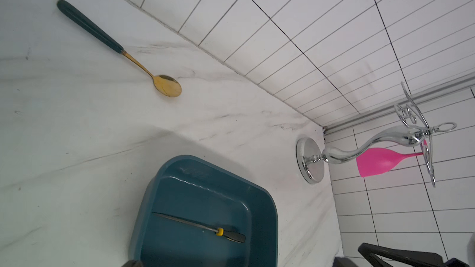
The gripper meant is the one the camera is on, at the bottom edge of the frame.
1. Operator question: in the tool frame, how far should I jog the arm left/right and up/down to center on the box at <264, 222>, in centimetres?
right 6.6, down 20.2
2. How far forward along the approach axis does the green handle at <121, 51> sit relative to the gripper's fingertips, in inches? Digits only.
11.2
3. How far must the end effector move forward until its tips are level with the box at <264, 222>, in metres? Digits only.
0.231
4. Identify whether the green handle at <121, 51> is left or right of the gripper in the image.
left
